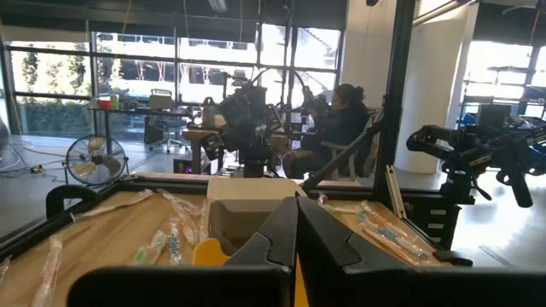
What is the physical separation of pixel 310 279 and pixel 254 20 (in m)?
5.053

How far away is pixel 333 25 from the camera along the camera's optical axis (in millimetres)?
4572

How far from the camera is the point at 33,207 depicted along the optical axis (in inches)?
102.58

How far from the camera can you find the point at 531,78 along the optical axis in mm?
4502

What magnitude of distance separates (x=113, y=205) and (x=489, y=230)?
3.396 m

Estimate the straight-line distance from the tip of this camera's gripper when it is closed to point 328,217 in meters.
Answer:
0.026

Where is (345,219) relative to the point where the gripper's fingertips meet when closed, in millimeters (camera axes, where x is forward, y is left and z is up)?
(551, -160, -133)

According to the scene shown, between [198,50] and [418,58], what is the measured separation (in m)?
3.637

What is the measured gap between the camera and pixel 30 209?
2561mm

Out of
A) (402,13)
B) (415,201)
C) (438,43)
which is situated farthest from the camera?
(438,43)

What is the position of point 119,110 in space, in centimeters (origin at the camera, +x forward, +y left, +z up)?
(440.5, 250.0, 73.6)

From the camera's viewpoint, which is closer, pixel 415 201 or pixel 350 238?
pixel 350 238

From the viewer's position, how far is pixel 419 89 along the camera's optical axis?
4.528m

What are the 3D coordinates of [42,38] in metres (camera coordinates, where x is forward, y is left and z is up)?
(4.526, 3.852, 1.947)

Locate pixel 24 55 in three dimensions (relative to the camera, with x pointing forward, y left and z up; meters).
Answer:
(4.527, 4.146, 1.663)

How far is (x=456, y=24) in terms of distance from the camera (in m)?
4.117

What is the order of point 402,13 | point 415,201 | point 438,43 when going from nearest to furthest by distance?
point 402,13 < point 415,201 < point 438,43

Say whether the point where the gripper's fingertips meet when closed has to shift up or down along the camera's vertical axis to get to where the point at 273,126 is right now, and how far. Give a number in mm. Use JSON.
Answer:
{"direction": "up", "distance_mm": 86}

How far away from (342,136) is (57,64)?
495.3cm

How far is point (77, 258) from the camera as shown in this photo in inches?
17.57

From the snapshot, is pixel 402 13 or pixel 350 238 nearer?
pixel 350 238

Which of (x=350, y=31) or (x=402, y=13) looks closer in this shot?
(x=402, y=13)

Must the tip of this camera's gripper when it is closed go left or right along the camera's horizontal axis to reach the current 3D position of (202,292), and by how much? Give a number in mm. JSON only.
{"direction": "left", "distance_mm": 19}

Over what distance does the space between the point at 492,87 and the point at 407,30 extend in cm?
514.6

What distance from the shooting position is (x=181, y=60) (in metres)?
4.621

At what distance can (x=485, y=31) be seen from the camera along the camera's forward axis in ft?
14.593

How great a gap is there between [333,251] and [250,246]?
1.9 centimetres
